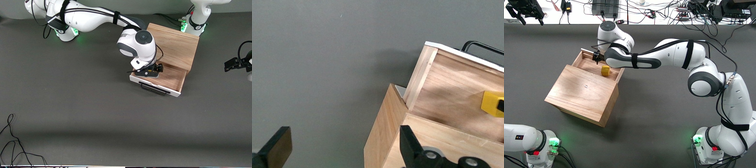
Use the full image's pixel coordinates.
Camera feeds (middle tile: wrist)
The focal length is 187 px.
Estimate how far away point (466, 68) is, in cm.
44.3
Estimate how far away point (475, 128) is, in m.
0.478
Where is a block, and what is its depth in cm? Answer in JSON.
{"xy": [493, 102], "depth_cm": 42.2}
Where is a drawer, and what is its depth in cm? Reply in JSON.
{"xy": [453, 89], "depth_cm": 45.6}
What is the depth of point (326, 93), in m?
0.600
